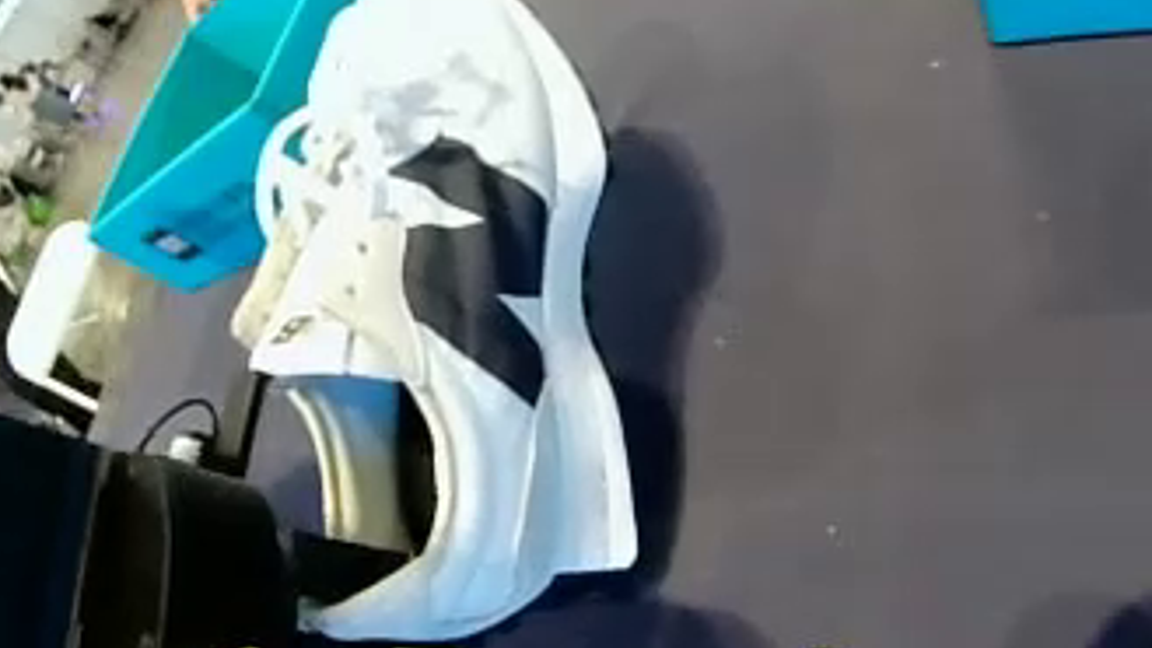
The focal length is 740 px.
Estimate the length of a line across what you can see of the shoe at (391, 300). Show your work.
Actual size ≈ 12.7 cm
Edges: (238, 313), (580, 285)
Apparent size = √((580 - 238)² + (313 - 285)²) = 343 px
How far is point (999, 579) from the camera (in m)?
0.215
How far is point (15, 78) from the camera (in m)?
5.164
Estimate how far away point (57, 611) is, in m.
0.135
